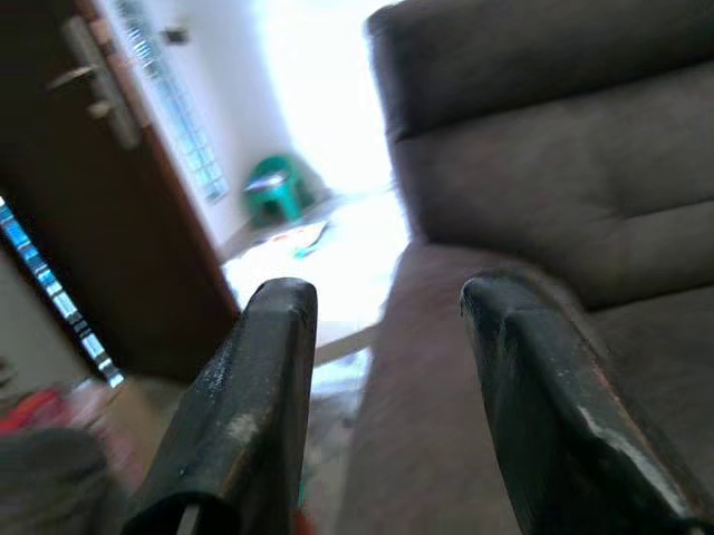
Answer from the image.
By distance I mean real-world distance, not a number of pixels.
Prompt: Distance between pixel [108, 101] and pixel [80, 469] please
Response: 79 centimeters.

Prompt: How far away from the viewer does pixel [104, 96] sit?
Response: 99 centimeters.

Prompt: depth from camera for pixel [225, 378]
Response: 6 centimeters.

Prompt: From where the camera stands, is pixel [298, 326] or pixel [108, 101] closer?
Response: Pixel [298, 326].

Prompt: Is pixel [389, 86] nearer the camera than pixel [257, 310], or is it the reverse?
Response: Pixel [257, 310].

